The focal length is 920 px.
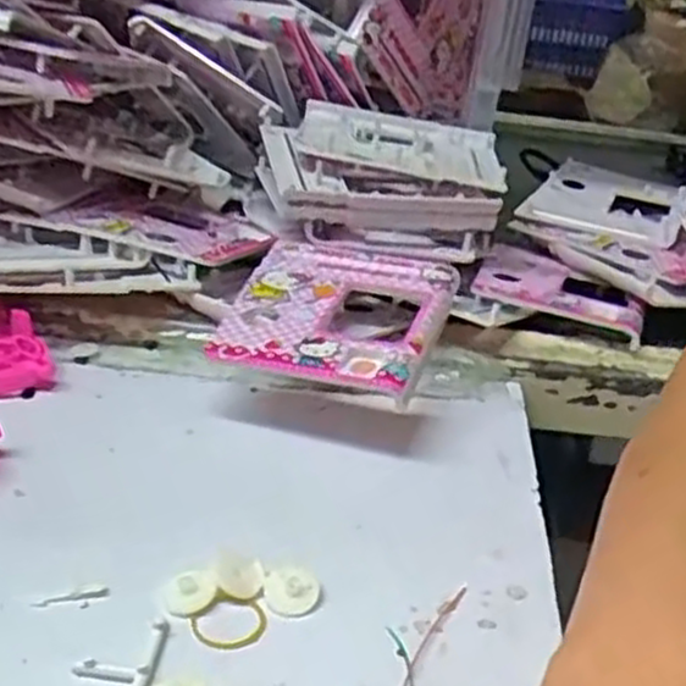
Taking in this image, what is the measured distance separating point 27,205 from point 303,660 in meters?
0.359

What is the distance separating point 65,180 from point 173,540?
305 millimetres

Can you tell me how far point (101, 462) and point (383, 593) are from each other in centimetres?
16.5

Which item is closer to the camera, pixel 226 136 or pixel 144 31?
pixel 144 31

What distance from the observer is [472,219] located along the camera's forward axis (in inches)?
23.81

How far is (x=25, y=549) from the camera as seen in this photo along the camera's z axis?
1.322 feet

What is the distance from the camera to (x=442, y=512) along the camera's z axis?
443mm

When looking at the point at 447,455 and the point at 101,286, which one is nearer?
the point at 447,455

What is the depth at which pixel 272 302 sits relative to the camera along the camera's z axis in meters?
0.526

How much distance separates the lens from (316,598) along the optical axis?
383 mm

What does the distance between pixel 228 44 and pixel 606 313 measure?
1.069 ft

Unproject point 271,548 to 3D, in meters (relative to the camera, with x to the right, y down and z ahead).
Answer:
(-0.032, 0.092, 0.406)

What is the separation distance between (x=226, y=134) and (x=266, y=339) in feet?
0.993

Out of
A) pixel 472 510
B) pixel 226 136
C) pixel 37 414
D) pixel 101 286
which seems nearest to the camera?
pixel 472 510

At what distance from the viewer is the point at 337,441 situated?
491 millimetres

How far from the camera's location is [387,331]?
0.553 m

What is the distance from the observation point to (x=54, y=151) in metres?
0.601

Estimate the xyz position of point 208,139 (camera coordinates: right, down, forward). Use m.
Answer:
(-0.105, -0.158, 0.742)

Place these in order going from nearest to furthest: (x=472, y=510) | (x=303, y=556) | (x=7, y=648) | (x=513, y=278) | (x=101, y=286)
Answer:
(x=7, y=648) → (x=303, y=556) → (x=472, y=510) → (x=101, y=286) → (x=513, y=278)

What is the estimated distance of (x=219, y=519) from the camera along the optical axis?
0.423 m

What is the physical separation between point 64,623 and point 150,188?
1.135ft

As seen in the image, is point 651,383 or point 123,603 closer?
point 123,603

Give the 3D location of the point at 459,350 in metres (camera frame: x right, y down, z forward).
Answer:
(0.070, 0.005, 0.553)
